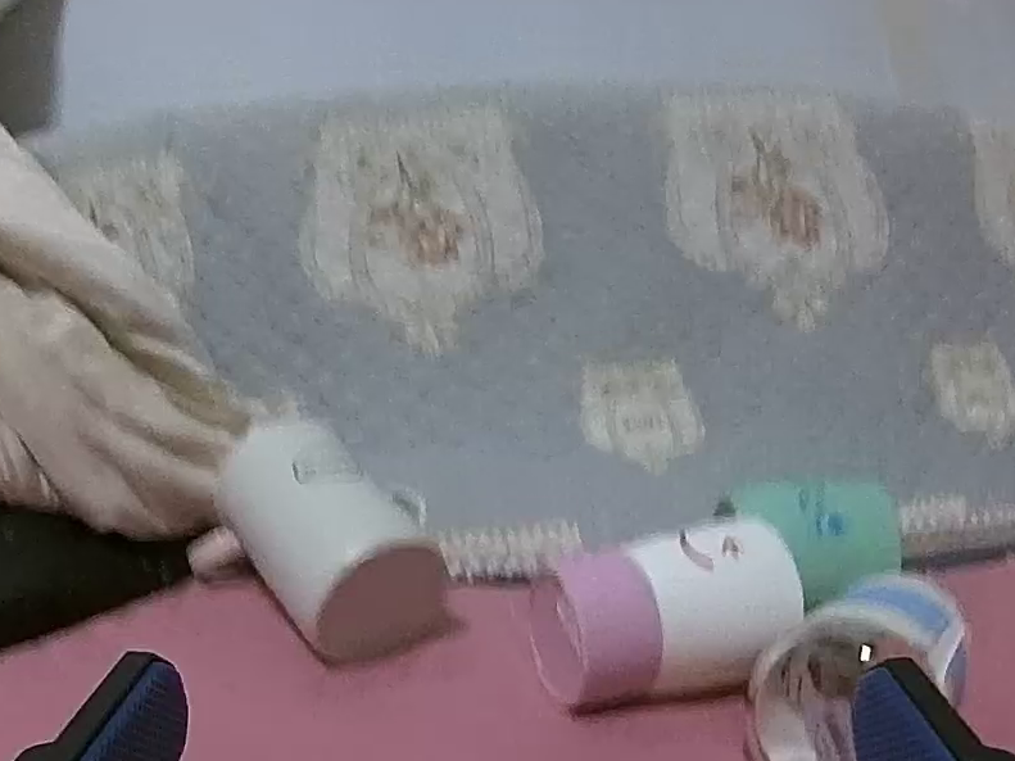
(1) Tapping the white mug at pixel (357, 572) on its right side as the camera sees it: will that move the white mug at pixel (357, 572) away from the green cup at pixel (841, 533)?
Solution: yes
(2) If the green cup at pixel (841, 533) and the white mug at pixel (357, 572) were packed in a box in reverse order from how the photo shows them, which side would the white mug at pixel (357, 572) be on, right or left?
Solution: right
